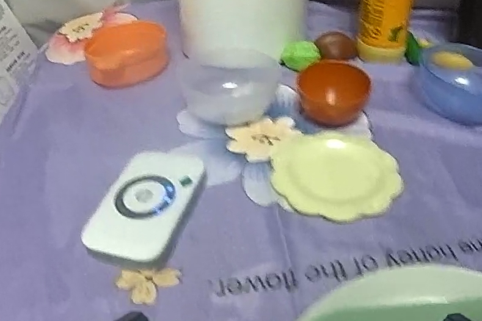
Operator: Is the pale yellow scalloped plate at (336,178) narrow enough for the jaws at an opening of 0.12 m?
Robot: Yes
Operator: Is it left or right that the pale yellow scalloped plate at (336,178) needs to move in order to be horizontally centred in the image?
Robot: Left
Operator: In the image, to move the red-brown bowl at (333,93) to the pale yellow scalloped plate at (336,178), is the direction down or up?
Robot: Down
